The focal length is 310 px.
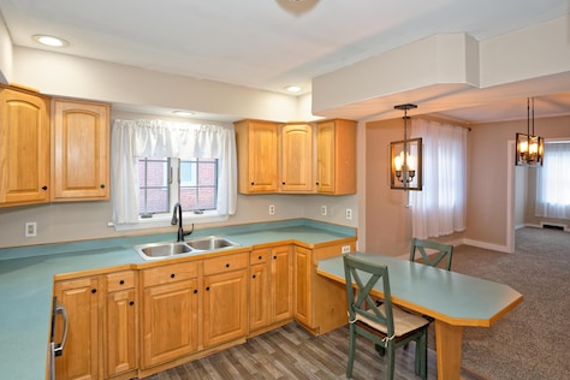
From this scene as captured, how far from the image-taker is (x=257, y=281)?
10.3ft

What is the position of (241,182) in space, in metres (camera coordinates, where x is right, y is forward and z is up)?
(-0.49, 3.61, 0.10)

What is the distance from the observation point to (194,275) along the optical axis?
2.75m

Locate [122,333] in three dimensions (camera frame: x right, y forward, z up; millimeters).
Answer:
(-1238, 2491, -1093)

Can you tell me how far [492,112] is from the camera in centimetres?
504

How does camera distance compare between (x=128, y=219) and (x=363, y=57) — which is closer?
(x=363, y=57)

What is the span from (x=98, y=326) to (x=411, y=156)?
9.26 feet

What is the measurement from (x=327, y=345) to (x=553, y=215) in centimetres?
836

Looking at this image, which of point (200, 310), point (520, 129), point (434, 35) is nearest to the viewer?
point (434, 35)

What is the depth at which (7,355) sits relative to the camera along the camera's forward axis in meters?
1.29

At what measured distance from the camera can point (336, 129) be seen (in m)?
3.33

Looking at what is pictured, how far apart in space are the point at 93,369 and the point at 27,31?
2.39 m

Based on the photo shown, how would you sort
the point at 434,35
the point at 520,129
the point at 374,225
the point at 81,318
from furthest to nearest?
the point at 520,129
the point at 374,225
the point at 81,318
the point at 434,35

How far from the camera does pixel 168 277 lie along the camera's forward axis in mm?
2629

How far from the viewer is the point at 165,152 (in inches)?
126

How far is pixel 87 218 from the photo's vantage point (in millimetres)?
2883

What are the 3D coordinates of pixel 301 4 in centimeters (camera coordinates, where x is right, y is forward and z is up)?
(9, 166, 102)

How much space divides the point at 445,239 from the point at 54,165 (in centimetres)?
618

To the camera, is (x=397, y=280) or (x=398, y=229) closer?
(x=397, y=280)

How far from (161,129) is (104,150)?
674 millimetres

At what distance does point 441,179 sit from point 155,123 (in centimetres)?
470

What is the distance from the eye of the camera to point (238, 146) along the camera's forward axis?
3.64m

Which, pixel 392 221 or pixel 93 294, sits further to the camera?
pixel 392 221
